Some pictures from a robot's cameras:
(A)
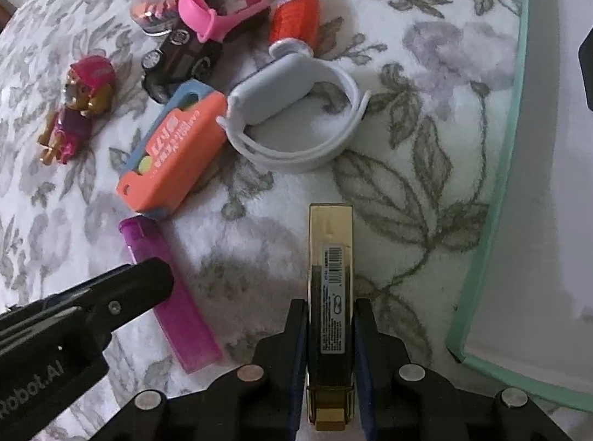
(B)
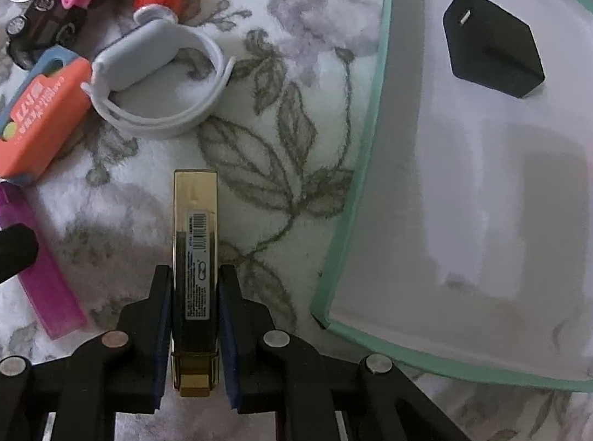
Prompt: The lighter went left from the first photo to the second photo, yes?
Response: yes

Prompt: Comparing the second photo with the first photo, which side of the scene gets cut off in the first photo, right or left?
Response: right

